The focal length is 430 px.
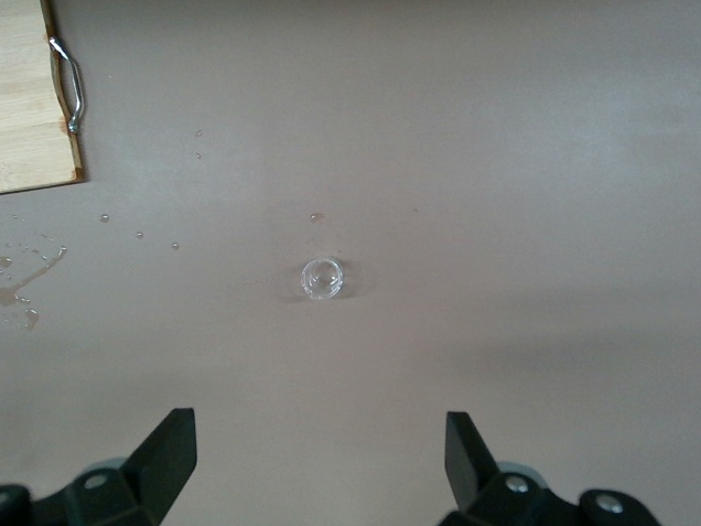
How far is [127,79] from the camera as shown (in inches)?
21.54

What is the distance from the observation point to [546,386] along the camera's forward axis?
577 mm

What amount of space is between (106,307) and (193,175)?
220mm

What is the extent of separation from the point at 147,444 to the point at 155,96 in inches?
21.15

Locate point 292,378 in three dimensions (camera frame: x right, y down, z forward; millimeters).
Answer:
(-80, 160, 588)

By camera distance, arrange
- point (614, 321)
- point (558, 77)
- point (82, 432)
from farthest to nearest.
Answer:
point (82, 432) → point (614, 321) → point (558, 77)

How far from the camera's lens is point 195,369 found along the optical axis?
591 mm

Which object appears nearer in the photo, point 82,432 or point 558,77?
point 558,77

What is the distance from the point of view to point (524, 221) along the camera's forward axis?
0.55m

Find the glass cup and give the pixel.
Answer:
(323, 279)

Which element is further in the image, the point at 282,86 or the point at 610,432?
the point at 610,432

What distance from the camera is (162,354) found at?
0.59 metres

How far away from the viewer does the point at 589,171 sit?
541mm

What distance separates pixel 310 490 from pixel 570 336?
421 mm

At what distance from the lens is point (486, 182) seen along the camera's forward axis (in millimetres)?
547

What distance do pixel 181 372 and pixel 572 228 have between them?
562 mm

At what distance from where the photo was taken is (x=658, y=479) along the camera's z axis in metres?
0.59

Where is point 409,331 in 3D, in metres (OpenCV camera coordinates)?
(0.079, 0.092, 0.574)
